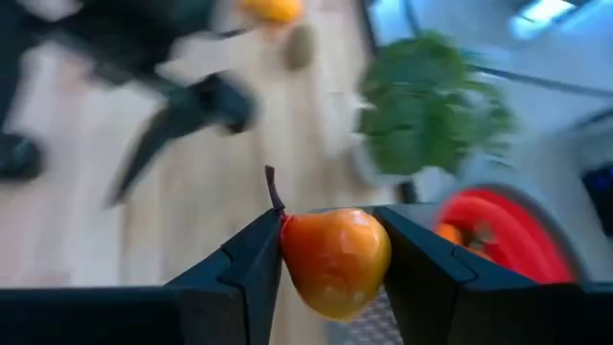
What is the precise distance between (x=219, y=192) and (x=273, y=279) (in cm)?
34.0

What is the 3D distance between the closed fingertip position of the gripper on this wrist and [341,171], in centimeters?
38.2

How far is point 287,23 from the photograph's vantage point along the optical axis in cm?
55.6

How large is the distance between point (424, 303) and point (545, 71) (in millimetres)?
3272

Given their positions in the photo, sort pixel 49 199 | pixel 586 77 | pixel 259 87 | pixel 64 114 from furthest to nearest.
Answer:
1. pixel 586 77
2. pixel 259 87
3. pixel 64 114
4. pixel 49 199

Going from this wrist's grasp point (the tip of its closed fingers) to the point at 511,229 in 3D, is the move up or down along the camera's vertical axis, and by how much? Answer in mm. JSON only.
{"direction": "down", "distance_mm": 41}

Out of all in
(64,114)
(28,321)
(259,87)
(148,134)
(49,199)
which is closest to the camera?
(28,321)

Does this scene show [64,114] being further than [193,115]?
Yes

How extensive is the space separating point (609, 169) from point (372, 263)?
2.997m

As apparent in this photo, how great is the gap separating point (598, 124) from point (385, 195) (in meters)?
3.114

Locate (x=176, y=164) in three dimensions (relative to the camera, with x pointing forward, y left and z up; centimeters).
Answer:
(40.2, 16.5, 0.9)

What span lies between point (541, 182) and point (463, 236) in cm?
224.9

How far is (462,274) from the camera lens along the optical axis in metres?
0.062

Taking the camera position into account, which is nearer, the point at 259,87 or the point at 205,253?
the point at 205,253

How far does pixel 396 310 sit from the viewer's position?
0.286 ft

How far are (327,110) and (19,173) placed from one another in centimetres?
40.0

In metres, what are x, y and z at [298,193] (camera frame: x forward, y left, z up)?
(0.450, 0.009, -0.032)

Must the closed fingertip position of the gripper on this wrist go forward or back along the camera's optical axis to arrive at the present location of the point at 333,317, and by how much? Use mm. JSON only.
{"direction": "back", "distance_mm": 20}

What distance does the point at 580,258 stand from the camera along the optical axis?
0.952ft

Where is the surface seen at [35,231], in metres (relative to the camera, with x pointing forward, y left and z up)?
(0.326, 0.283, -0.064)

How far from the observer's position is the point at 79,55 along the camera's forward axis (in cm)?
18.5

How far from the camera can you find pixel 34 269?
1.034 feet

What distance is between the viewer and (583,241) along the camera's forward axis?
2010 millimetres

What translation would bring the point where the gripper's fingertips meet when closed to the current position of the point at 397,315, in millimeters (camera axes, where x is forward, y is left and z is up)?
(-23, -15, -21)

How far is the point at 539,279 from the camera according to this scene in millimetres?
308

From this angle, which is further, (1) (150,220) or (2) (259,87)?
(2) (259,87)

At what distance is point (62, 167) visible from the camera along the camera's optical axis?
355 mm
